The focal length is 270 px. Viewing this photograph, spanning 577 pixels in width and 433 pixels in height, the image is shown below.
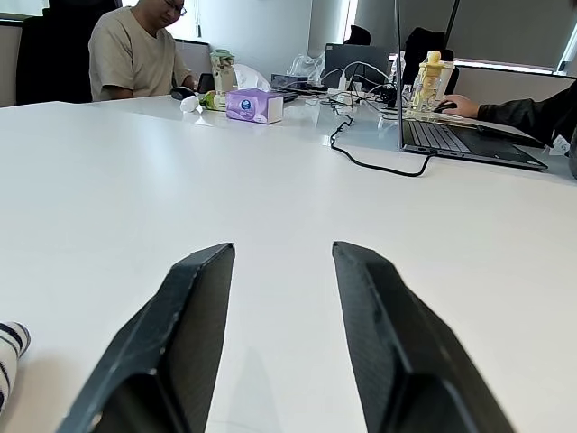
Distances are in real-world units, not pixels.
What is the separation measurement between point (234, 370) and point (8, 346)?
0.10 metres

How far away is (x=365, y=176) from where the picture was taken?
41.4 cm

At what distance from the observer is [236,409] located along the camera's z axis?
130 millimetres

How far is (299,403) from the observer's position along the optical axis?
0.13 meters

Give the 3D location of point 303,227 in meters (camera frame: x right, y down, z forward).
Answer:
(0.016, -0.004, 0.275)

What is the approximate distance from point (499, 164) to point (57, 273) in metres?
0.67

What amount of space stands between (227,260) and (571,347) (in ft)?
0.76

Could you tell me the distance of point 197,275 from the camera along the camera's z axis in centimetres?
7.0

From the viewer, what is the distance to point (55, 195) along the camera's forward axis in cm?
29.5

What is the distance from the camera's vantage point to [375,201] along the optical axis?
0.34 meters

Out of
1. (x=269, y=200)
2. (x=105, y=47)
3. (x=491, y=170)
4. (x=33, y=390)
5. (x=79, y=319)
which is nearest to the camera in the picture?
(x=33, y=390)

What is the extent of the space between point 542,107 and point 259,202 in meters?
0.98

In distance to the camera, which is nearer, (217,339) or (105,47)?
(217,339)

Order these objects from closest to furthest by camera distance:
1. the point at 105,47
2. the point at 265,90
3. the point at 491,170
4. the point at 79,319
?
the point at 79,319, the point at 491,170, the point at 265,90, the point at 105,47

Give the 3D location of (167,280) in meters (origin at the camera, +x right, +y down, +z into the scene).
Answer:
(-0.031, 0.012, 0.070)

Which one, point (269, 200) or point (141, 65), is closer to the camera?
point (269, 200)

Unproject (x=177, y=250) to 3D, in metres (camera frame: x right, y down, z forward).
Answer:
(-0.092, 0.015, 0.228)

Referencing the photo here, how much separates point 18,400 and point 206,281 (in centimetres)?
13.0

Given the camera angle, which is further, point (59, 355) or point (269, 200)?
point (269, 200)

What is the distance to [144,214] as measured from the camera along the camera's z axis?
273 millimetres

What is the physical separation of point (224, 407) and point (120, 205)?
239 millimetres

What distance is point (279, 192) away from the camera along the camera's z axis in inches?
13.50

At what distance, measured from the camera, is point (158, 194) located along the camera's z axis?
313 mm
